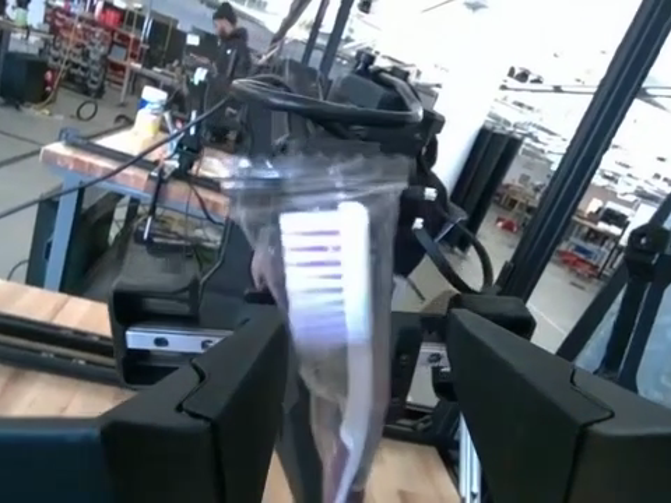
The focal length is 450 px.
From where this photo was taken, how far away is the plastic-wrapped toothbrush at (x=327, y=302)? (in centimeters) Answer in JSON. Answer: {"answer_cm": 10.0}
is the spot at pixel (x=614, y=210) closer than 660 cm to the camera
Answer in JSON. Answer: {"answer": true}
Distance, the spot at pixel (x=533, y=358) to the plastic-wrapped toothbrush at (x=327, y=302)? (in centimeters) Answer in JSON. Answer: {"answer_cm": 4.3}
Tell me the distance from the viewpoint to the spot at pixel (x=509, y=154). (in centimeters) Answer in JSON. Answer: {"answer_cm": 462.1}
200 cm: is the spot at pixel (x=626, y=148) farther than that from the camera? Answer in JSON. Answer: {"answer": true}
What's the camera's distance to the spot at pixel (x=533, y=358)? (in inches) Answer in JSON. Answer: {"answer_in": 3.1}
